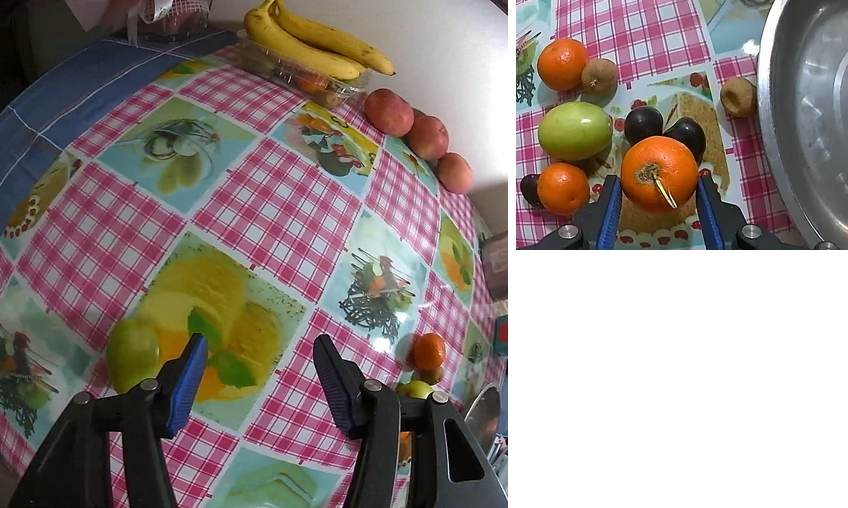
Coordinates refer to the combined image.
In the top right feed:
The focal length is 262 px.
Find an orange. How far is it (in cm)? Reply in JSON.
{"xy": [660, 180], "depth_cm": 10.4}
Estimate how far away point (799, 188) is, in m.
0.128
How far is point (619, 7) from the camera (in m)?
0.204
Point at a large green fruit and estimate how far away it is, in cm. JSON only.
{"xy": [574, 130], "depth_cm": 15.5}
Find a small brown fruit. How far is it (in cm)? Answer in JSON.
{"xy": [739, 97], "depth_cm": 14.6}
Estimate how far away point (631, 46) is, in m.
0.195
